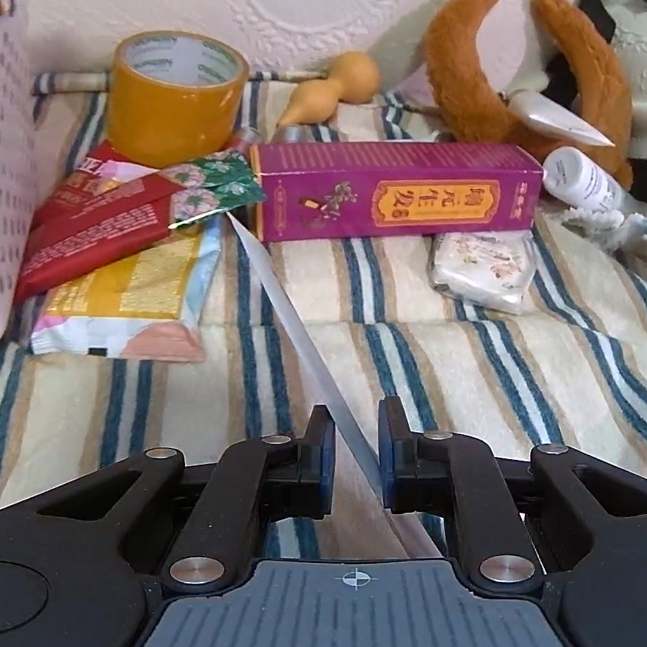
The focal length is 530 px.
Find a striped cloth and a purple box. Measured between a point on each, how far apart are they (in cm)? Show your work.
Striped cloth: at (472, 376), depth ≈ 24.2 cm
Purple box: at (393, 192), depth ≈ 30.4 cm
Offset across the image ≈ 10.3 cm
Depth offset = 30.4 - 24.2 = 6.2 cm
Distance = √(offset across the image² + depth offset²) = √(10.3² + 6.2²) = 12.0 cm
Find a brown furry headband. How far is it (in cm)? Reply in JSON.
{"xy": [592, 72], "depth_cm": 39.3}
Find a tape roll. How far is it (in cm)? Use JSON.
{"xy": [175, 100], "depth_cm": 28.8}
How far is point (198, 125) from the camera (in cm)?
30.9
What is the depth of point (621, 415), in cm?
22.7
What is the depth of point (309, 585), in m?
0.058
